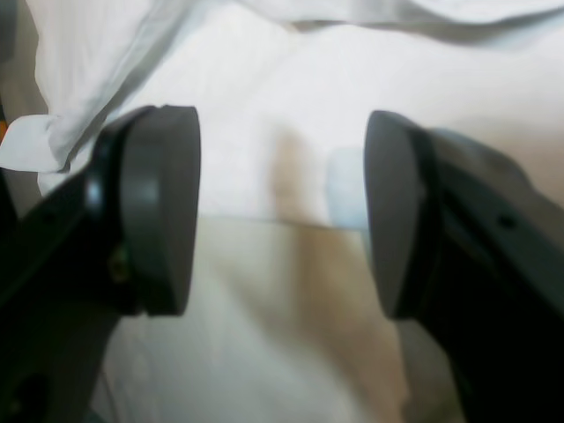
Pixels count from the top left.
From the camera's point of view, which is nearer: the spot at pixel (347,164) or the spot at pixel (65,79)? The spot at pixel (347,164)
Estimate the distance between the camera and the spot at pixel (348,157). Approximately 15.3 cm
Check whether the distance from the camera to the spot at pixel (300,154) exceeds 30 cm. No
I need the actual distance from the spot at pixel (372,37) to the T-shirt at pixel (257,59), not the on-screen one. Approximately 5.8 cm
Is the spot at pixel (29,8) nearer the camera than the T-shirt at pixel (257,59), or is it the reverse? The T-shirt at pixel (257,59)
How far apart are the spot at pixel (269,107) and the spot at pixel (65,79) in real space, point to point? Approximately 30.5 cm
From the camera, how far is the spot at pixel (269,107)? Approximately 18.3 cm
how far is it the spot at pixel (348,157) to the spot at pixel (29,8) Approximately 48.8 cm
